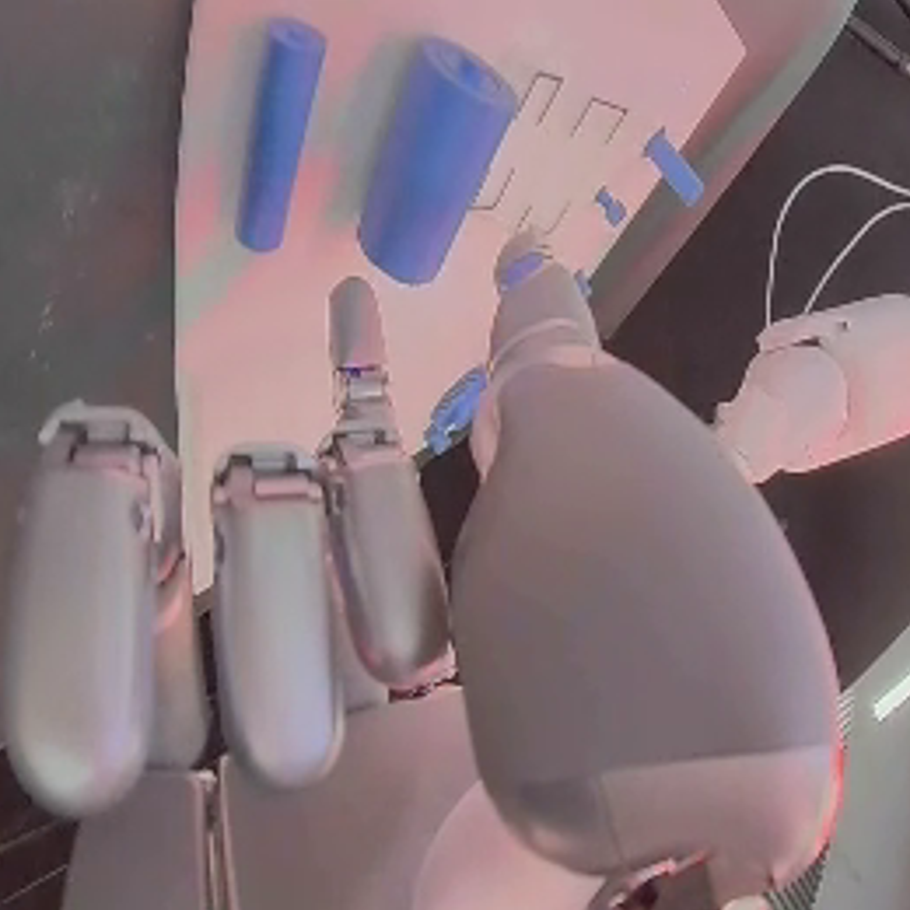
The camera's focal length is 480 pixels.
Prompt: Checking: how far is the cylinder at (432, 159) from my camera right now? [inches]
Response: Roughly 5.1 in.

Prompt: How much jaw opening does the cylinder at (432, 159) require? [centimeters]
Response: My estimate is 3.4 cm.

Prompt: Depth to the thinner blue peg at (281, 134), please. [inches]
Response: 3.9 in from the camera.

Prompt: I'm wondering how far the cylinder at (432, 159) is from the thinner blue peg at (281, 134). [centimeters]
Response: Close to 4.6 cm.

